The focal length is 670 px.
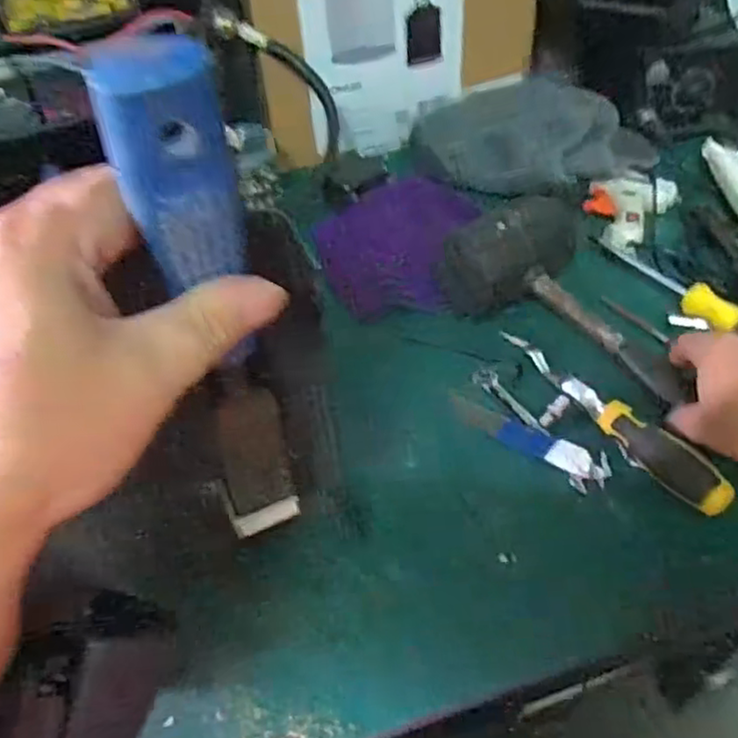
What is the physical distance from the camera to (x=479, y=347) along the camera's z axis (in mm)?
512

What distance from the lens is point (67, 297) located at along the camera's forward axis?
0.171 metres

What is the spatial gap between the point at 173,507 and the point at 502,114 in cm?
52.2

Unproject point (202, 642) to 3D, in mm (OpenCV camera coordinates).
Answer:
(-93, 152, 361)

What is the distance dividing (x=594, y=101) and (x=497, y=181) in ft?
0.430

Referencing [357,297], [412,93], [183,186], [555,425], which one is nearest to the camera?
[183,186]

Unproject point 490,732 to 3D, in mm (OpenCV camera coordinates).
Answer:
(106, 320, 575)

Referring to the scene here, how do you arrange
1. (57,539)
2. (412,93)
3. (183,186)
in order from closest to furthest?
(183,186)
(57,539)
(412,93)

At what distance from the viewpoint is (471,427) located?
0.461 meters

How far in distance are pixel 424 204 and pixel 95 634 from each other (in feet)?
1.609

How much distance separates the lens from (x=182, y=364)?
0.192 metres

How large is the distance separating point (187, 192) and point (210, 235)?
0.016 meters

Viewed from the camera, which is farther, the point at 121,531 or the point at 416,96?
the point at 416,96

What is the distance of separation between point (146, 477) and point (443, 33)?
0.498m

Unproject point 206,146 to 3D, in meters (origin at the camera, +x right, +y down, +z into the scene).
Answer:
(-0.042, -0.057, 0.175)

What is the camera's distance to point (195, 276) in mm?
202

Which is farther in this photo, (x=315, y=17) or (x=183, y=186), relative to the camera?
(x=315, y=17)

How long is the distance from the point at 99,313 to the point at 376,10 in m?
0.532

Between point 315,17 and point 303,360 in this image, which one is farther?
point 315,17

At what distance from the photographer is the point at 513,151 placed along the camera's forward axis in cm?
65.4

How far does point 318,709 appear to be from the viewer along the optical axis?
0.341 meters

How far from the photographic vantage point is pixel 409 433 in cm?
45.9

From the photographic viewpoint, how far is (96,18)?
0.577 meters
